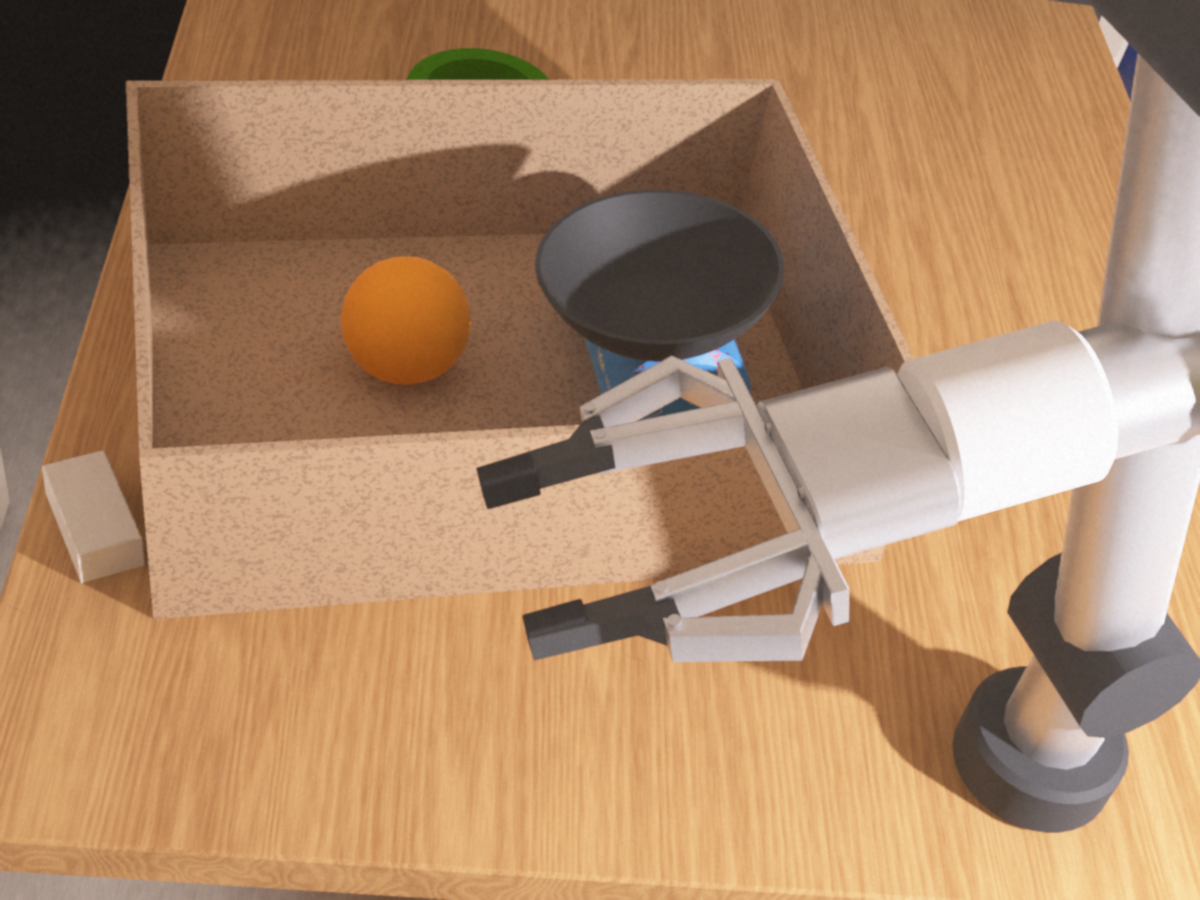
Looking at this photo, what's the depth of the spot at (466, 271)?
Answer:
Roughly 1065 mm from the viewpoint.
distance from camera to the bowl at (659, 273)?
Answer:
Close to 953 mm.
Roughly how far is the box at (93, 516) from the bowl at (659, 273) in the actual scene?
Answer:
Looks like 339 mm.
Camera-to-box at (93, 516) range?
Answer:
About 859 mm.
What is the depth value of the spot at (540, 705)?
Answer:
Roughly 844 mm from the viewpoint.
